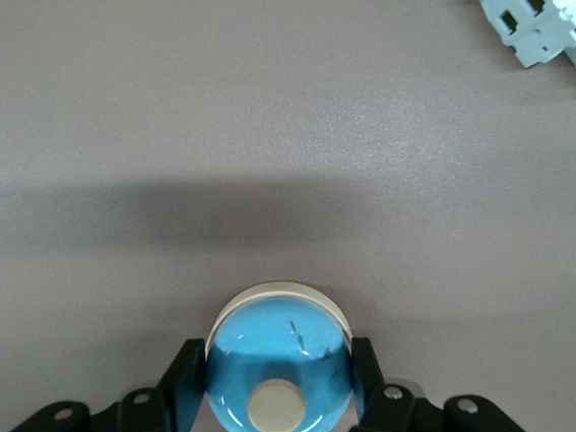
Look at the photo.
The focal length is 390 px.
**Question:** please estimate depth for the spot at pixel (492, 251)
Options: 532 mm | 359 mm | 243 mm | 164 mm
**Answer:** 164 mm

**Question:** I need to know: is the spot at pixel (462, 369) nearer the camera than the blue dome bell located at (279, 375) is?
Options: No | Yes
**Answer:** No

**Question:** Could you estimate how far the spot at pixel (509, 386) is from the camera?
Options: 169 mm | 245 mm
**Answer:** 169 mm

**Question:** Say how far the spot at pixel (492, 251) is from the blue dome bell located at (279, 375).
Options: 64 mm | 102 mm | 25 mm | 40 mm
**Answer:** 102 mm

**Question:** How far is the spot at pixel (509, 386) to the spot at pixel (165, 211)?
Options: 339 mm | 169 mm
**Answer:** 169 mm

